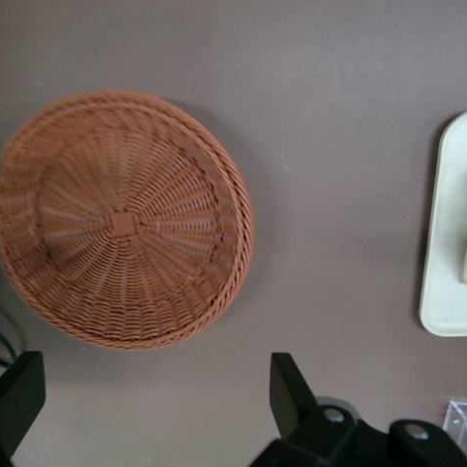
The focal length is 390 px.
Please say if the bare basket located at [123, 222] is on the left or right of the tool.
left
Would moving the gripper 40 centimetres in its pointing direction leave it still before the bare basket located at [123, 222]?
nope
